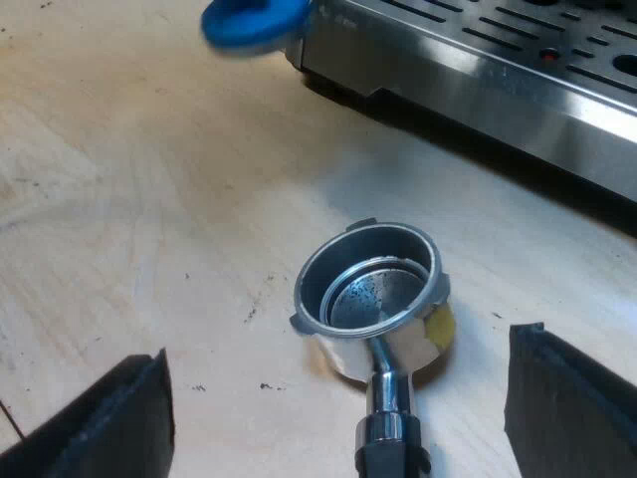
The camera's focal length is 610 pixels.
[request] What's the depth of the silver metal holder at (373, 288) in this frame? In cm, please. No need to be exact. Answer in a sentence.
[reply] The image puts the silver metal holder at (373, 288) at a depth of 26 cm.
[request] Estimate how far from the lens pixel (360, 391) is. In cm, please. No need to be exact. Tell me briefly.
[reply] The image puts pixel (360, 391) at a depth of 24 cm.
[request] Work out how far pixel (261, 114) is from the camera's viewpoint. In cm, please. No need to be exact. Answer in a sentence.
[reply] Seen from the camera, pixel (261, 114) lies at a depth of 38 cm.
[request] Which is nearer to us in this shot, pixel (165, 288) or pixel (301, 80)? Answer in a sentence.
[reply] Of pixel (165, 288) and pixel (301, 80), the shallower in depth is pixel (165, 288).
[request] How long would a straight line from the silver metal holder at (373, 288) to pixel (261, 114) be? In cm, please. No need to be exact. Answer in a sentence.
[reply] The Euclidean distance from the silver metal holder at (373, 288) to pixel (261, 114) measures 17 cm.
